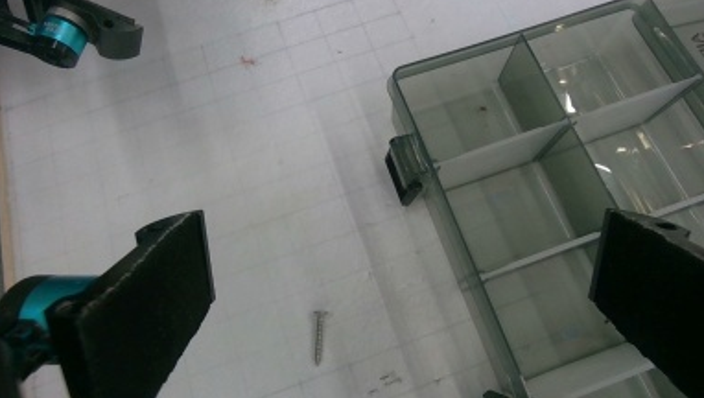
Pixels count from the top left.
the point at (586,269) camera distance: 18.8 centimeters
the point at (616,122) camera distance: 19.3 centimeters
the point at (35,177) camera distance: 22.1 centimeters
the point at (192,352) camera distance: 18.7 centimeters
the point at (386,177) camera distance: 21.0 centimeters
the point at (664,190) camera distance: 19.9 centimeters
